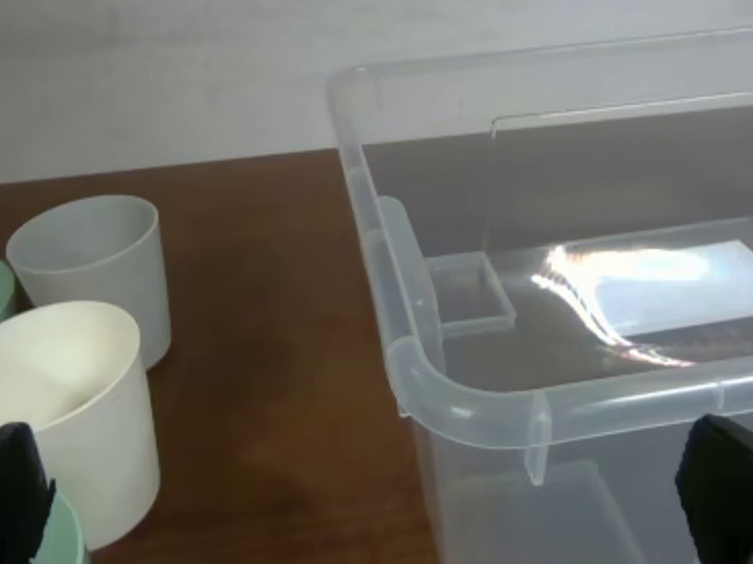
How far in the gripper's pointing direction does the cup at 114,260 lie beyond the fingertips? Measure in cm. Around 21.2 centimeters.
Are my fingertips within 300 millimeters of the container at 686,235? No.
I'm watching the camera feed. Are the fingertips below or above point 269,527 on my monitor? Above.
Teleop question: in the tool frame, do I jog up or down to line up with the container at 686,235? Down.
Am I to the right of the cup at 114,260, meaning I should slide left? Yes.
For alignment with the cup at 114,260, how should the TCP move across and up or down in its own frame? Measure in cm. 12.5 centimeters to the left and 8.9 centimeters down.
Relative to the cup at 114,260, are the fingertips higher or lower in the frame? Lower.
